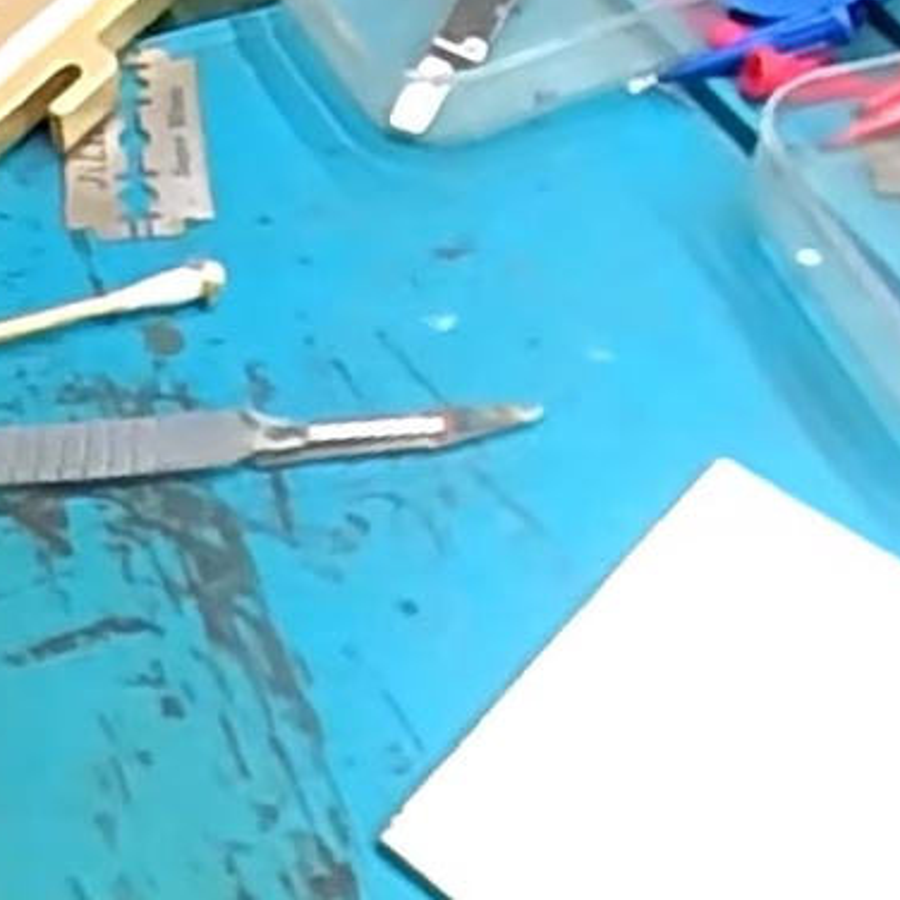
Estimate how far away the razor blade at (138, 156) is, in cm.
26.6
